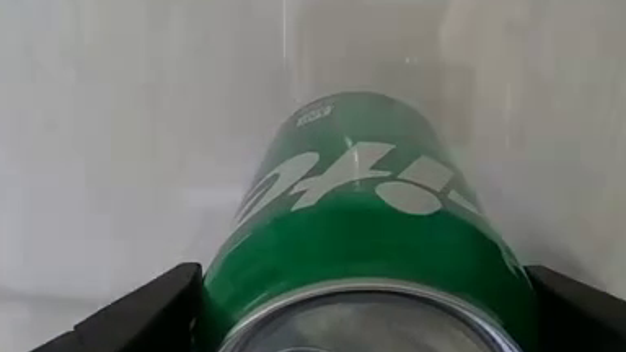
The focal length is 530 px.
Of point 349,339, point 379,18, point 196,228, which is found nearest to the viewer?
point 349,339

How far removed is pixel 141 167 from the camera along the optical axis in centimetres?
20.4

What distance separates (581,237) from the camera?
0.666 feet

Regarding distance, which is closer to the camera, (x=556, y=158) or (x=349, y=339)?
(x=349, y=339)

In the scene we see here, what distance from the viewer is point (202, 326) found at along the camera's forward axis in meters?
0.086

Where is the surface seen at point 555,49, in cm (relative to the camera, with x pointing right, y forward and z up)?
(8.5, 18.5, 4.4)

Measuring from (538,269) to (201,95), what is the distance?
13.5 cm

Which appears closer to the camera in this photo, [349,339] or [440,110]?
[349,339]

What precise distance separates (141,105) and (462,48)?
11.8 cm

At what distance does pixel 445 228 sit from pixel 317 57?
0.120 meters

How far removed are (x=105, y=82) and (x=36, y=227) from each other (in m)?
0.067

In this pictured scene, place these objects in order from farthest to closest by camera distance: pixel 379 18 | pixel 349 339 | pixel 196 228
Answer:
pixel 196 228 → pixel 379 18 → pixel 349 339

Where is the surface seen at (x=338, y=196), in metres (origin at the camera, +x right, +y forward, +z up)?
(0.004, 0.086, -0.003)

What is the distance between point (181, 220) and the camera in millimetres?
209

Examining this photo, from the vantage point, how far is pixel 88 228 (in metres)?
0.212

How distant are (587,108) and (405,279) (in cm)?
14.9

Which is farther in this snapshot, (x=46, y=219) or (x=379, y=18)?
(x=46, y=219)

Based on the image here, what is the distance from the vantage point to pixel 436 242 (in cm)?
8.0

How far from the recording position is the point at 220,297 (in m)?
0.083

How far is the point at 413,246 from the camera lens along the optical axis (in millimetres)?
78

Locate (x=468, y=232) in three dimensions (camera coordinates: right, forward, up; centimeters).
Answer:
(2.5, 8.4, -0.9)

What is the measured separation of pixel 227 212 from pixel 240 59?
0.059m

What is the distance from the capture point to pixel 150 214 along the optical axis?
20.9cm
